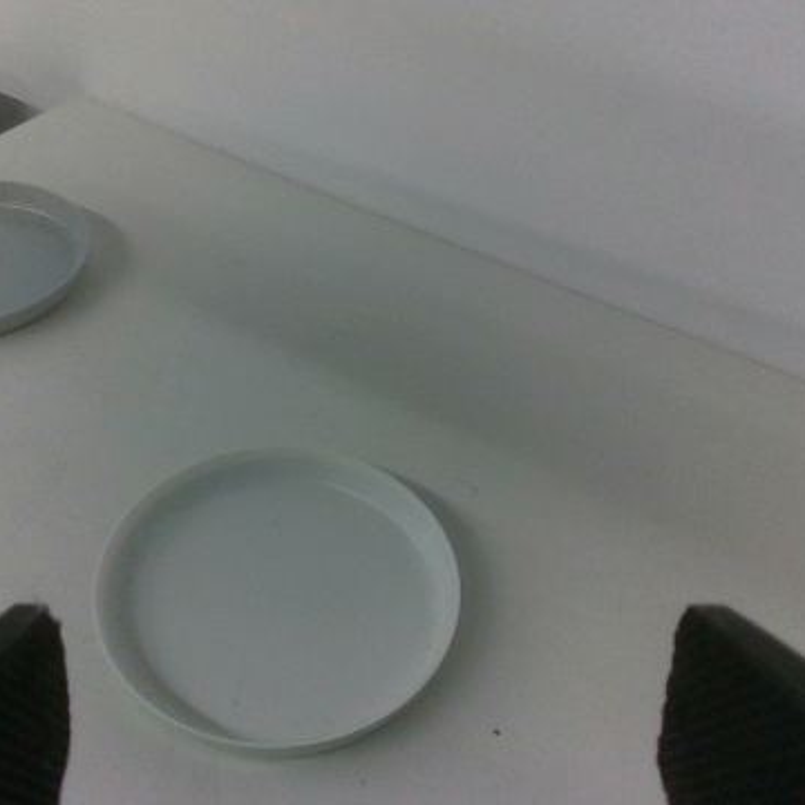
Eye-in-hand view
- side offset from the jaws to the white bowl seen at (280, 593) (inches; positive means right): -1.0
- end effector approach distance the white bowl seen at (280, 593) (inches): 14.2
